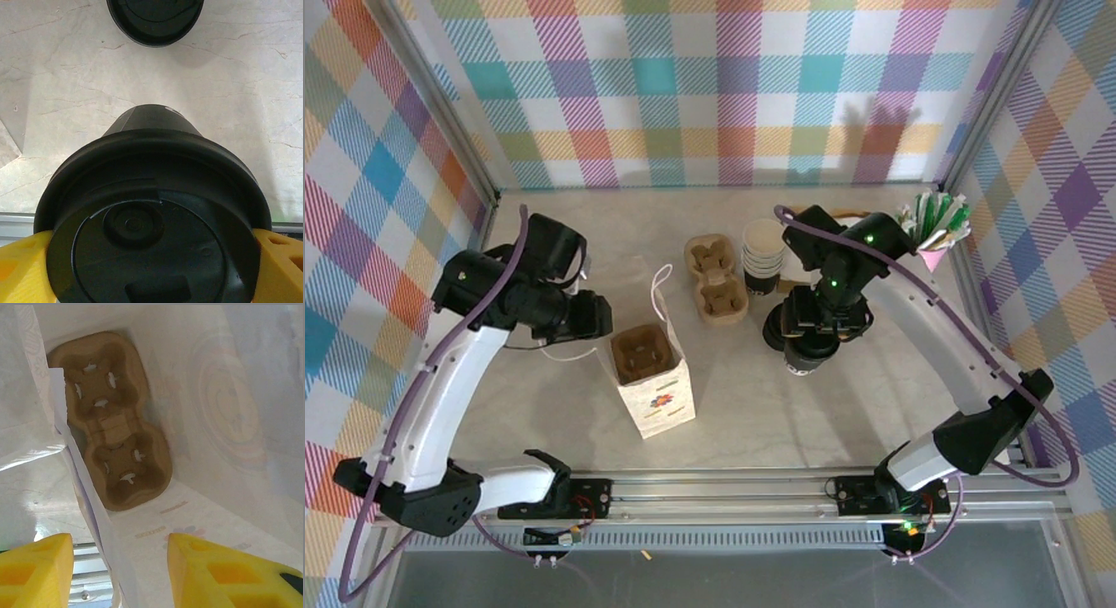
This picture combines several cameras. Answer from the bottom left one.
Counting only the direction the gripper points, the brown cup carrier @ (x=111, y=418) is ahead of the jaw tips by 23.8 centimetres.
